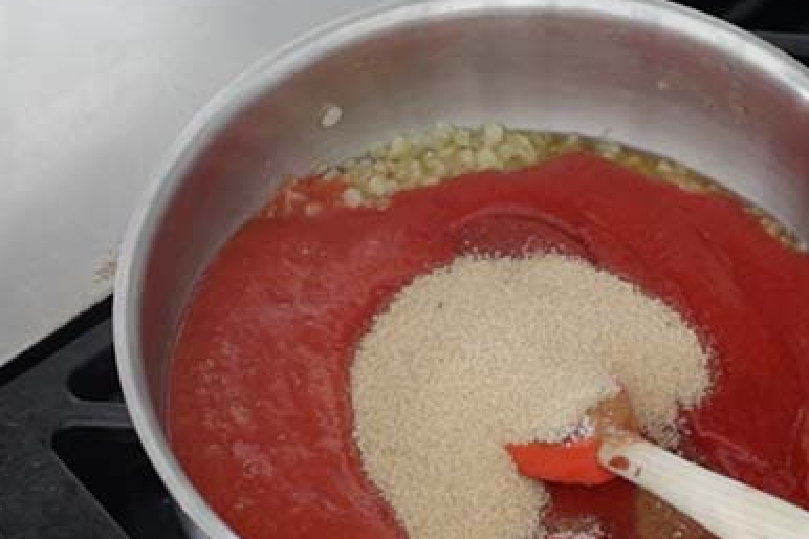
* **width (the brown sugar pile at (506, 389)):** 11.8 centimetres
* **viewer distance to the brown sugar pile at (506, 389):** 106.3 centimetres
